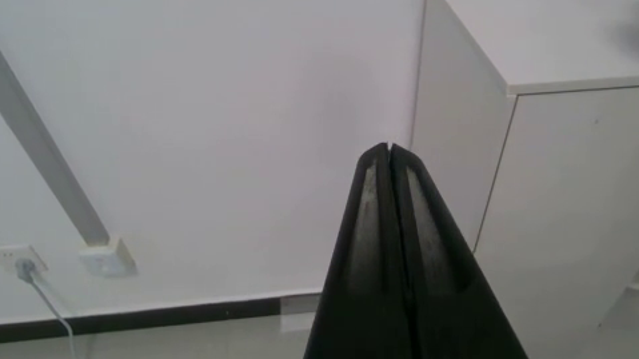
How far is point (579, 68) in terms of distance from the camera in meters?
0.345

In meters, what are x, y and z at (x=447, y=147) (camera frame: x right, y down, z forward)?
(0.156, -0.039, 0.524)

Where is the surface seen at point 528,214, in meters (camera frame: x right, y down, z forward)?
(0.215, 0.036, 0.434)

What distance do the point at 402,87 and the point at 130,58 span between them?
38.2 centimetres

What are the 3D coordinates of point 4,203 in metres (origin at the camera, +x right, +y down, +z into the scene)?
(-0.526, 0.040, 0.775)

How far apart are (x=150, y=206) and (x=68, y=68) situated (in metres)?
0.269

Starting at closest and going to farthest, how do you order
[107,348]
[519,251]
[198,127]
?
[519,251]
[198,127]
[107,348]

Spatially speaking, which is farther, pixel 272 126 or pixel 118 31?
pixel 272 126

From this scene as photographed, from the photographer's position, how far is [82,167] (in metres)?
0.727

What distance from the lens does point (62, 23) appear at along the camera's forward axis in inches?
22.55

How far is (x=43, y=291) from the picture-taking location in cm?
94.6

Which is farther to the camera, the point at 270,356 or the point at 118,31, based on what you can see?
the point at 270,356

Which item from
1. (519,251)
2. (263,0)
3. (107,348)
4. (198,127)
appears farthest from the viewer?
(107,348)

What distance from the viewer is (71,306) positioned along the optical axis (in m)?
0.988

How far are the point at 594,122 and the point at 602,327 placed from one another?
66.9cm

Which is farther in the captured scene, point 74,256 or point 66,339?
point 66,339

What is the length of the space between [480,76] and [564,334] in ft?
1.634

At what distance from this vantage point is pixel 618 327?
0.838 meters

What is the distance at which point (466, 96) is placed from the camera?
44.3 cm

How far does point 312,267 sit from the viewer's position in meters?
0.952

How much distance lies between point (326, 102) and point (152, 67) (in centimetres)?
24.5

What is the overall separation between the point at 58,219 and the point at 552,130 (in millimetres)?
799

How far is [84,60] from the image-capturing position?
60.6cm
